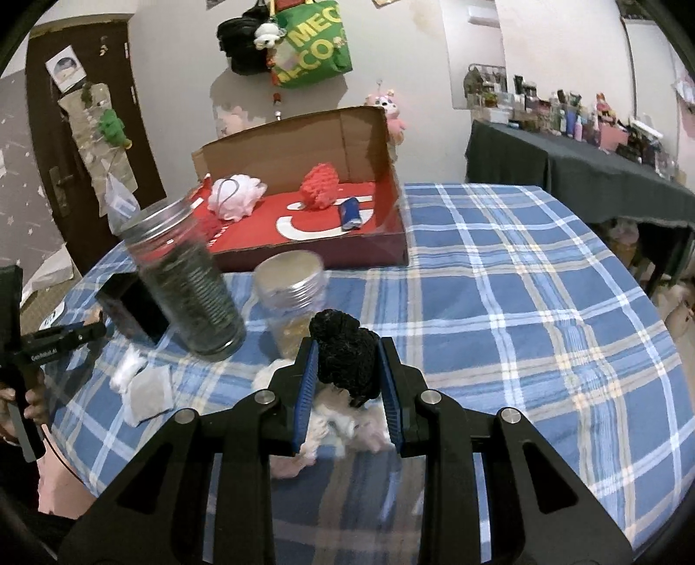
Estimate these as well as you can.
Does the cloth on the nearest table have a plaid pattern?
Yes, the cloth on the nearest table is plaid.
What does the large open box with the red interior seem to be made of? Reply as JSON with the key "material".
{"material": "cardboard"}
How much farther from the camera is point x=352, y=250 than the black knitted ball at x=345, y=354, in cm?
approximately 13.6 centimetres
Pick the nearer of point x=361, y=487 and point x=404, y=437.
point x=404, y=437
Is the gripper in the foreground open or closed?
The gripper is partly open, with its jaws apart on either side of a black bunched item.
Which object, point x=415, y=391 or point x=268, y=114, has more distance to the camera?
point x=268, y=114
